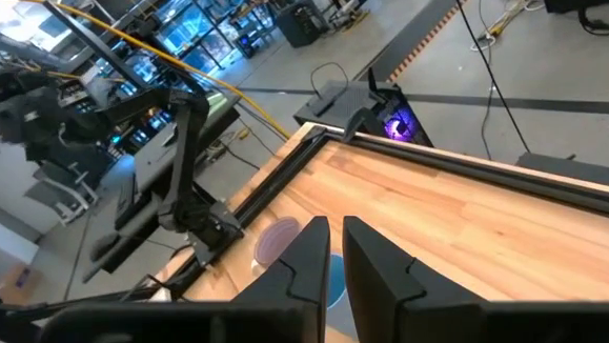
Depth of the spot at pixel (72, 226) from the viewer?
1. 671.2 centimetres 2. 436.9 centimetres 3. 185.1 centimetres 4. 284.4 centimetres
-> 2.
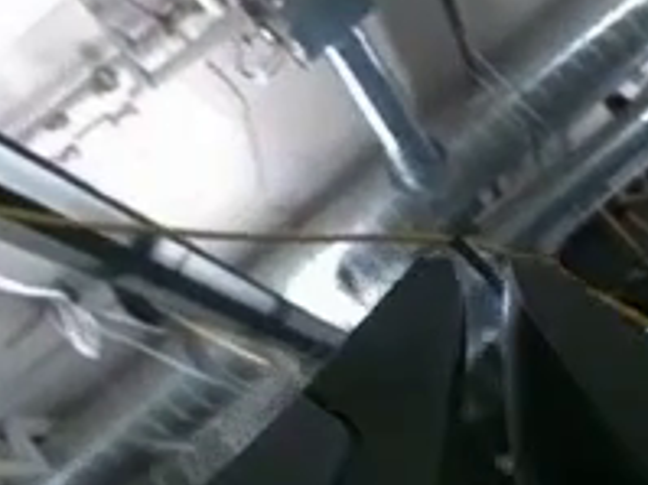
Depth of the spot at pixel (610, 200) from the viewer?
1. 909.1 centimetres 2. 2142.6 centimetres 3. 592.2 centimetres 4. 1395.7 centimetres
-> 3.
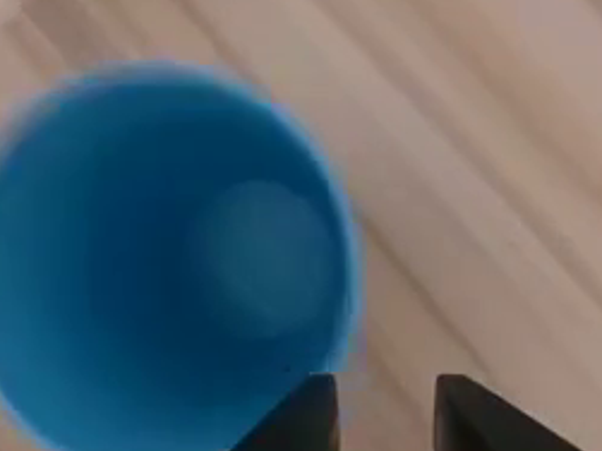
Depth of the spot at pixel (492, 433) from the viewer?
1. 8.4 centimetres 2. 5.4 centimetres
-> 1.
